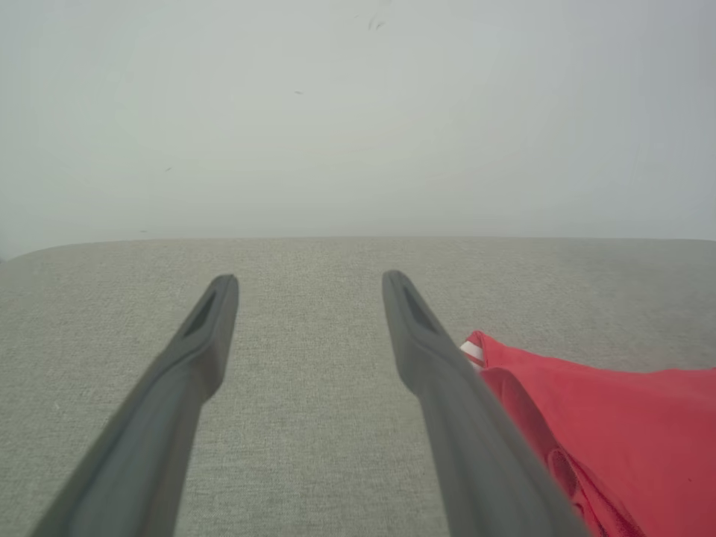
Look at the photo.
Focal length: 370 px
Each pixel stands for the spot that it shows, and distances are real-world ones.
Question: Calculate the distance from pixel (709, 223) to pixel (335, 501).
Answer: About 966 mm apart.

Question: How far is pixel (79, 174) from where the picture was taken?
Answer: 544 mm, roughly.

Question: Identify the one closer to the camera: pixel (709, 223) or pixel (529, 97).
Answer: Closer: pixel (529, 97)

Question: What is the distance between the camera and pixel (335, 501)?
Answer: It's about 203 mm away.

